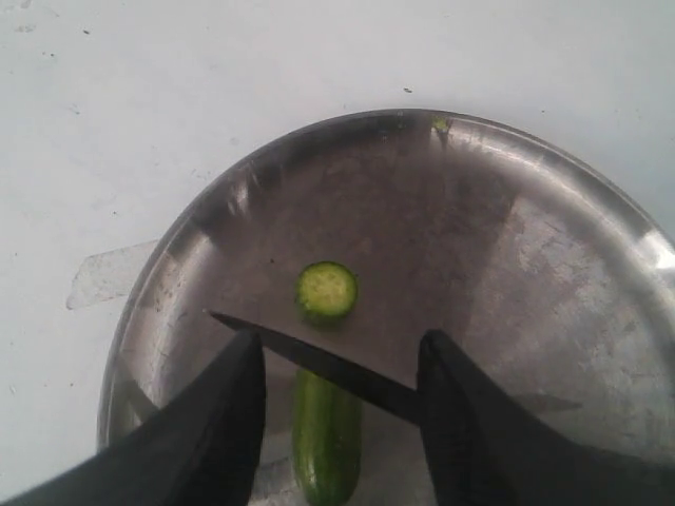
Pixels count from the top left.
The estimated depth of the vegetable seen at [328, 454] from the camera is 17 cm.
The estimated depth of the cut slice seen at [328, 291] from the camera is 20 cm.
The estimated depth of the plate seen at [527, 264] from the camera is 24 cm.
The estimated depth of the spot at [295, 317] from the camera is 21 cm.
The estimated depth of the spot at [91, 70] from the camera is 25 cm.
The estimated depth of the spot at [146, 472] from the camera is 7 cm.
